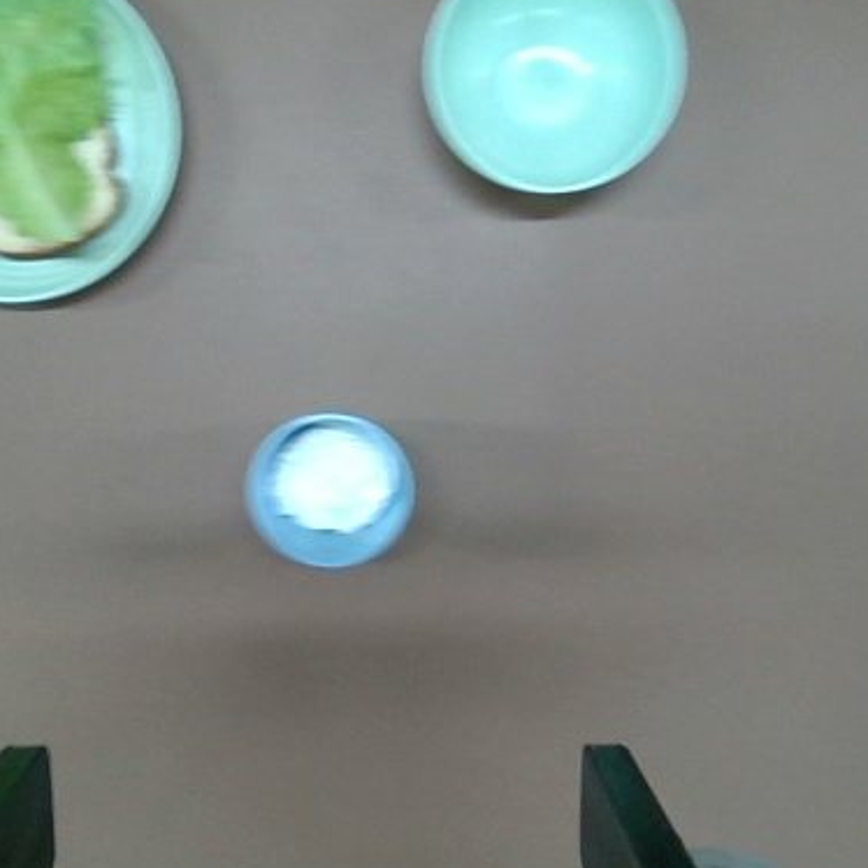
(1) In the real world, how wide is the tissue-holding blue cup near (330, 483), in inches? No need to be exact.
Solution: roughly 4 inches
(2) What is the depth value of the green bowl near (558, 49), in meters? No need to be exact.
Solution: roughly 0.52 meters
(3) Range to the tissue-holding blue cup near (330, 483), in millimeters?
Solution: roughly 538 millimeters
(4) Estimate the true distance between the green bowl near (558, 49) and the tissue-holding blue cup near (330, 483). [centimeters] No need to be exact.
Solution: roughly 28 centimeters
